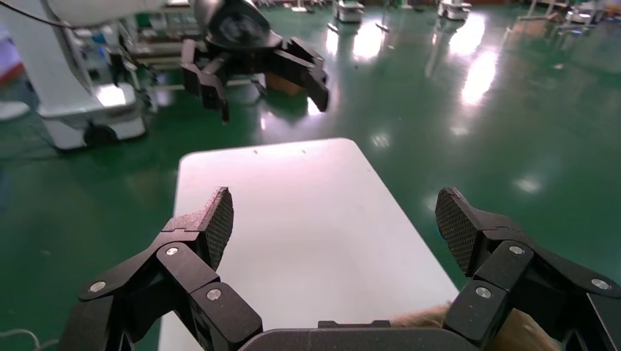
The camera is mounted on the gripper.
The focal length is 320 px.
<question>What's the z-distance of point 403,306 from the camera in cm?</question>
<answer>65.0 centimetres</answer>
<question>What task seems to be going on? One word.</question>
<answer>Unclear</answer>
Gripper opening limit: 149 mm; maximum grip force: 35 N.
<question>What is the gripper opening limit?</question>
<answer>149 mm</answer>
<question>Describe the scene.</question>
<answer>An open black gripper is held near a white tabletop, with a brownish, blurry object partly hidden at the bottom edge. Another dark gripper hangs at the top of the view. Behind them is a large room with a shiny green floor and white equipment.</answer>
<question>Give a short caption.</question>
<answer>Robot grippers around a white table</answer>
